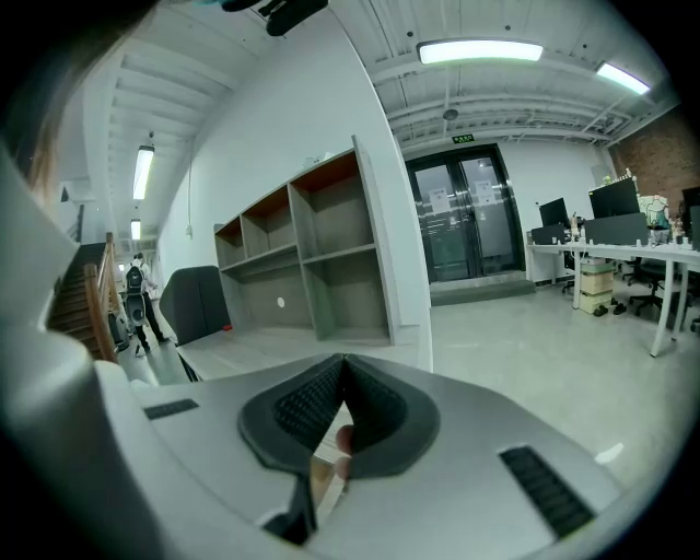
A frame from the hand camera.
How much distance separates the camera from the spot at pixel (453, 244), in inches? 102.0 in
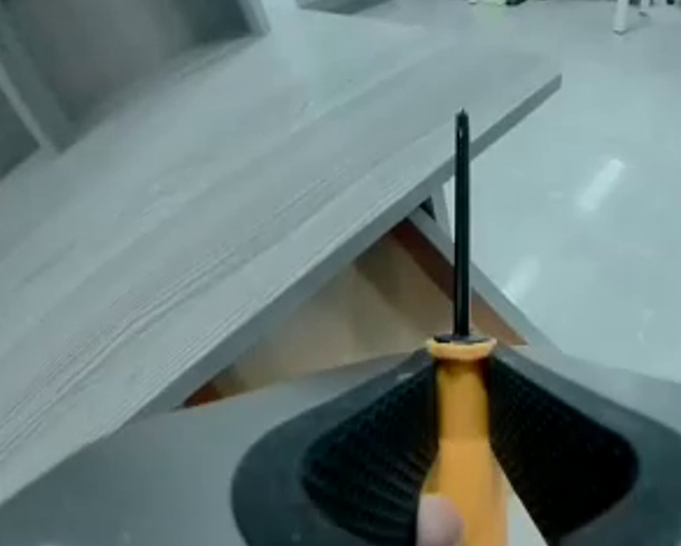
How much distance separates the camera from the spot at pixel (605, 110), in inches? 39.7 in
